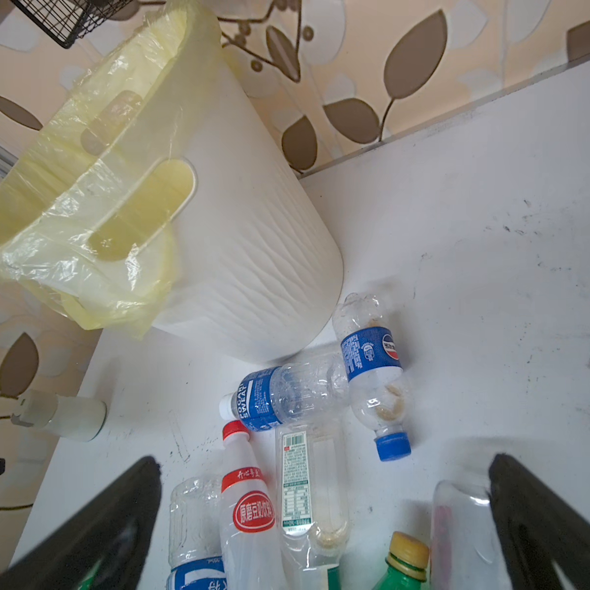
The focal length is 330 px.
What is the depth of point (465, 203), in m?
0.417
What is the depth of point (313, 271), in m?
0.389
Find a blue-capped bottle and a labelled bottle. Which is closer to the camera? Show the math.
Blue-capped bottle: at (368, 347), depth ≈ 32.7 cm
Labelled bottle: at (312, 507), depth ≈ 28.8 cm
Compare the depths: 28.8 < 32.7
Closer to the camera: labelled bottle
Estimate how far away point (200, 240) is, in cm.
26.4
